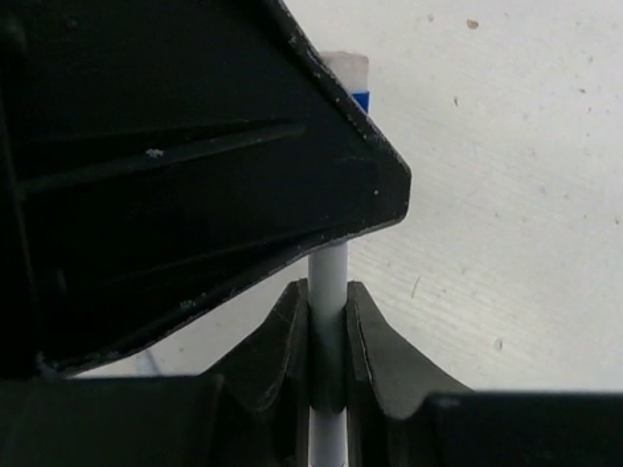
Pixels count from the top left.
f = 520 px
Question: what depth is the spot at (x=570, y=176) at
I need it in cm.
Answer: Around 27.2 centimetres

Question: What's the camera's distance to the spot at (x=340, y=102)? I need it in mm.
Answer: Around 91 millimetres

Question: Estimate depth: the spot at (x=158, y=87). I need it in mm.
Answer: Around 69 millimetres

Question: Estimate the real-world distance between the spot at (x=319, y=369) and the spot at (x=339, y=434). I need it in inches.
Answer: Around 0.7 inches

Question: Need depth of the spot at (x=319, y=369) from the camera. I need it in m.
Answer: Around 0.125 metres

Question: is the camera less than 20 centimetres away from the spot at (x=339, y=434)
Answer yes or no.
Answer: Yes

